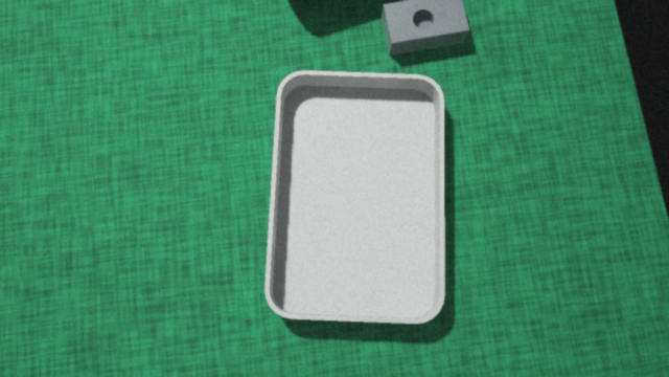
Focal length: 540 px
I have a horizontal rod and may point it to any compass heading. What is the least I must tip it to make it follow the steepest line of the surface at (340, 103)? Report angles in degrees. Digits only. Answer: 0
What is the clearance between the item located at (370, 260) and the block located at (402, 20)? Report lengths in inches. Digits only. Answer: 1
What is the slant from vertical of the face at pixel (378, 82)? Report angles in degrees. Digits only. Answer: 1
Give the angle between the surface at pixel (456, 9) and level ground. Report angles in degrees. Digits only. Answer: 0
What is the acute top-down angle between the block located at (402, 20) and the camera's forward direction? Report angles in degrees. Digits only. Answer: 80
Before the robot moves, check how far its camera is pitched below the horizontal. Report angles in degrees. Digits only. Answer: 79
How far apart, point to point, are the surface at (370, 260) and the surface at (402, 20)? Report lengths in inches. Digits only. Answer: 8
